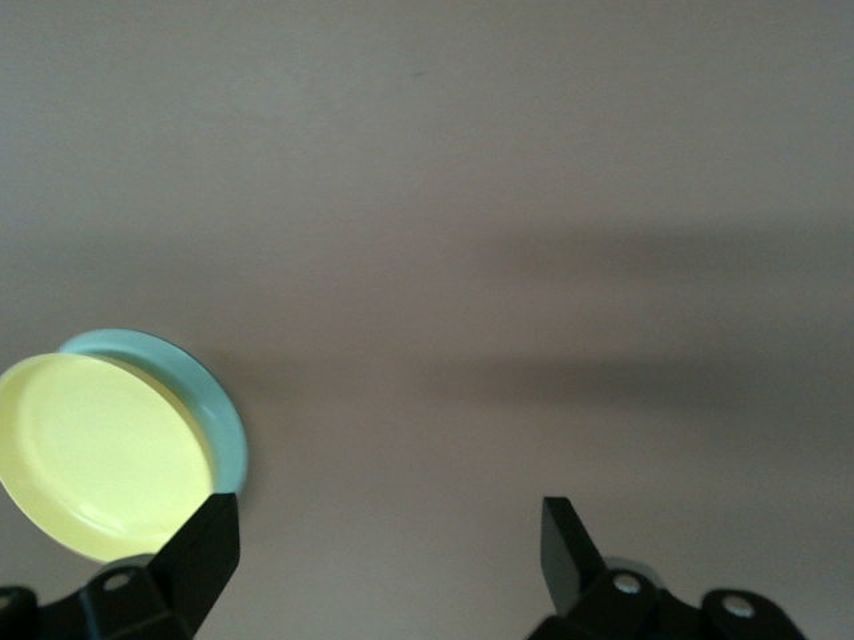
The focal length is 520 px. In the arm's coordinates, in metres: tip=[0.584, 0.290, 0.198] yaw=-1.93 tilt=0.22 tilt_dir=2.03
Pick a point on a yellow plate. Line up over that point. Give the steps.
Yellow plate: pixel (104, 460)
Going straight down, the gripper lands at: (456, 329)
Error right in the picture ≈ -0.278 m
Error up in the picture ≈ -0.111 m
Picture right, in the arm's axes = (cos(yaw), sin(yaw)) = (cos(-1.93), sin(-1.93)) = (-0.352, -0.936)
Picture up, in the arm's axes = (-sin(yaw), cos(yaw)) = (0.936, -0.352)
Move = error right × picture right + error up × picture up = -0.278 × (-0.352, -0.936) + (-0.111) × (0.936, -0.352) = (-0.006, 0.299) m
Target = tip + move = (0.584, 0.290) + (-0.006, 0.299) = (0.578, 0.589) m
Length of the move = √((-0.006)² + 0.299²) = 0.299 m
Lined up before moving (within 0.02 m)? 0.299 ≥ 0.02, so no
